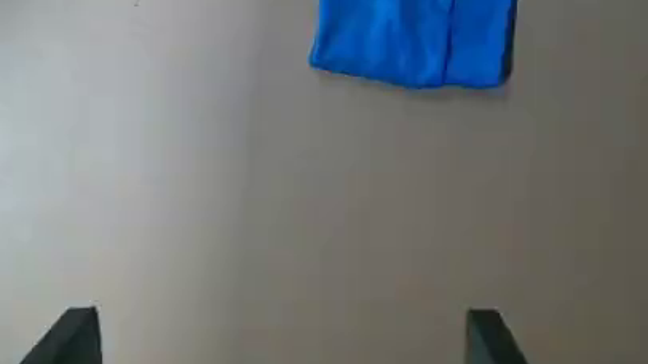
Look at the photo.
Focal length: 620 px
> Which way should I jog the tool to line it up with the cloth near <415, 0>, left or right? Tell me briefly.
Right, no doubt.
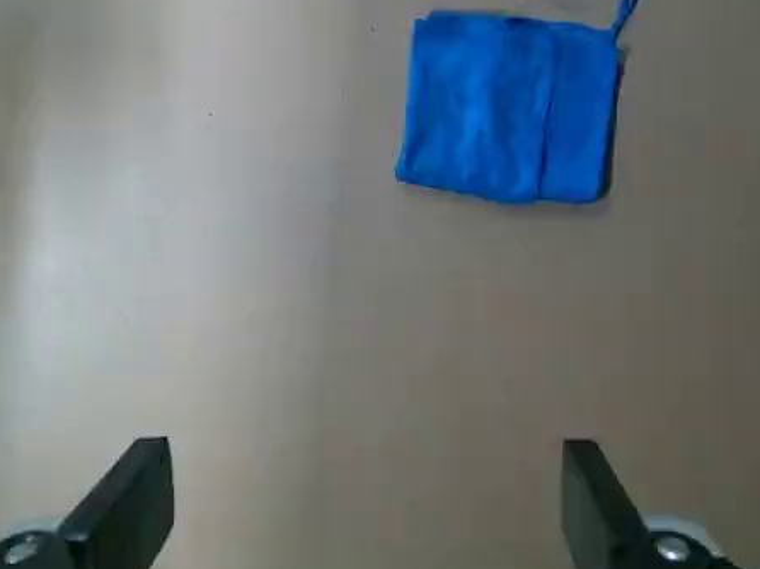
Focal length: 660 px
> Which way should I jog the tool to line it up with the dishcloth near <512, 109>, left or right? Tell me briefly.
Right, no doubt.
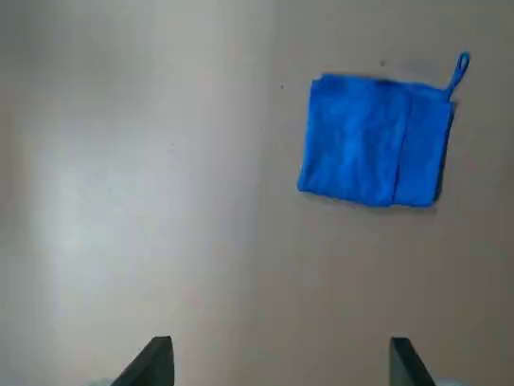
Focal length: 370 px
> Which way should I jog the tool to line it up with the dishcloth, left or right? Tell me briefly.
Right, no doubt.
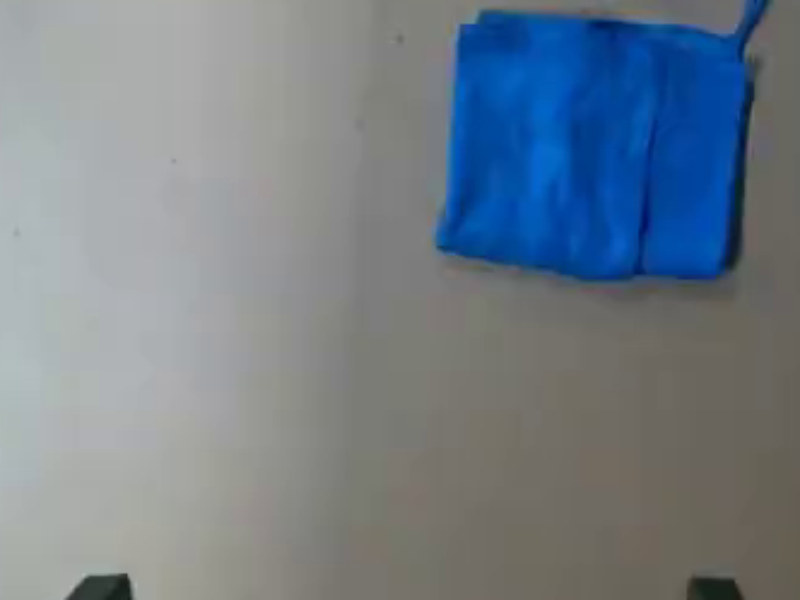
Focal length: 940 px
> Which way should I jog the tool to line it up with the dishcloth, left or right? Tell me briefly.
Right, no doubt.
